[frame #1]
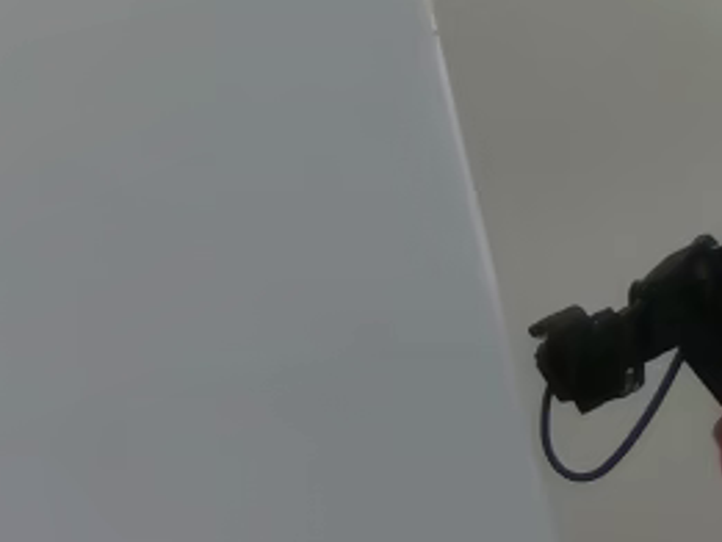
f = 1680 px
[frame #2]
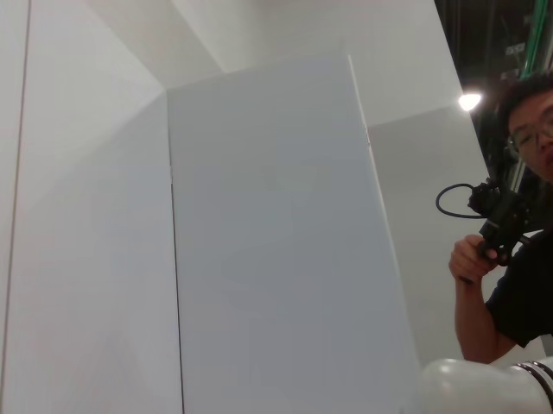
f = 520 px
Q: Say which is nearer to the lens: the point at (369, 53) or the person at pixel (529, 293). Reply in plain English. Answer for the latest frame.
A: The person at pixel (529, 293), I think.
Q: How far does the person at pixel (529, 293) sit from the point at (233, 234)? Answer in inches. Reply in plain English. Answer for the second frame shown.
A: Close to 21.9 in.
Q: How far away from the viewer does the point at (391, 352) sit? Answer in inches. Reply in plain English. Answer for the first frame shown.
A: It's roughly 33.8 in from the lens.
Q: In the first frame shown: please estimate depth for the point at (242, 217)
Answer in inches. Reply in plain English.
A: The depth is 35.3 in.
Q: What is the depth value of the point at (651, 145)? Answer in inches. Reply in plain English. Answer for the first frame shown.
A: 81.4 in or so.
